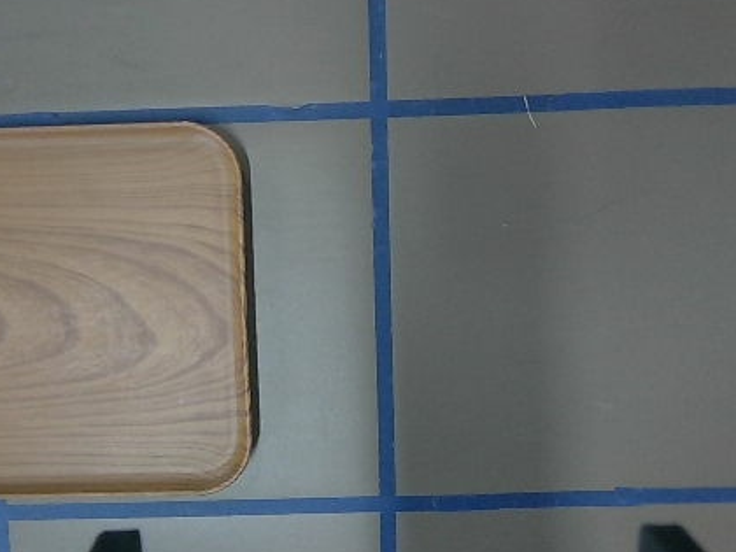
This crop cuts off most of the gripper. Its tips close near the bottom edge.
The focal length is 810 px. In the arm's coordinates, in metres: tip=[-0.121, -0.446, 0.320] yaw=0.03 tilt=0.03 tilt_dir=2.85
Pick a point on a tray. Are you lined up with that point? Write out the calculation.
Tray: pixel (4, 311)
Spot straight below the gripper: (359, 299)
Gap right in the image ≈ -0.217 m
Gap up in the image ≈ -0.005 m
Image right, in the arm's axes = (cos(yaw), sin(yaw)) = (cos(0.03), sin(0.03)) = (1.000, 0.030)
Image up, in the arm's axes = (-sin(yaw), cos(yaw)) = (-0.030, 1.000)
Move = gap right · image right + gap up · image up = -0.217 · (1.000, 0.030) + (-0.005) · (-0.030, 1.000) = (-0.217, -0.012) m
Target = tip + move = (-0.121, -0.446) + (-0.217, -0.012) = (-0.338, -0.458) m
Distance to move = √((-0.217)² + (-0.012)²) = 0.217 m
Lined up (within 0.02 m)? 0.217 ≥ 0.02, so no
